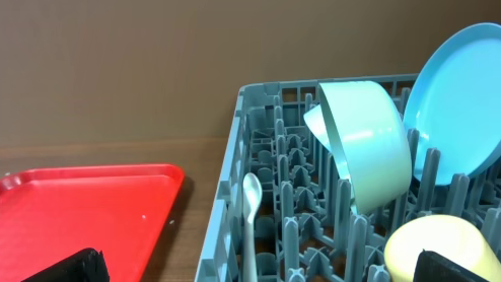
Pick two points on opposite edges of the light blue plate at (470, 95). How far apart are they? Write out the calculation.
Real size ≈ 17.6 cm
Opposite edges: (437, 184), (498, 25)
Size in pixels = sqrt((498 - 437)^2 + (184 - 25)^2) = 170 px
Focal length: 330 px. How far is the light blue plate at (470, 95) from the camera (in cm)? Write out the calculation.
Depth = focal length * real size / size in pixels = 330 * 17.6 / 170 = 34.2 cm
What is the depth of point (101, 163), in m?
0.573
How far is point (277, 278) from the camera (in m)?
0.299
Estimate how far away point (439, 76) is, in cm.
43.2
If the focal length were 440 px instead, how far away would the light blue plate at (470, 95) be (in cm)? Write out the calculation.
Depth = focal length * real size / size in pixels = 440 * 17.6 / 170 = 45.6 cm
